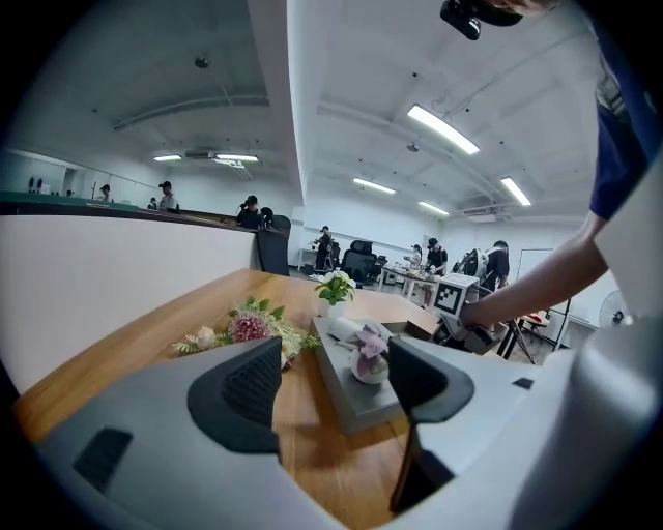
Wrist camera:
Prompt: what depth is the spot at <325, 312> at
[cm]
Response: 44cm, roughly.

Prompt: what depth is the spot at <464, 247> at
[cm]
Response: 422cm, roughly.

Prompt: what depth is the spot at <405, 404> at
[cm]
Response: 6cm, roughly.

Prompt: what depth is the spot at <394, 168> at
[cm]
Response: 368cm, roughly.

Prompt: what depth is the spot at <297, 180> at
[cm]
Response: 277cm, roughly.

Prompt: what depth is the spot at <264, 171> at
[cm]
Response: 431cm, roughly.

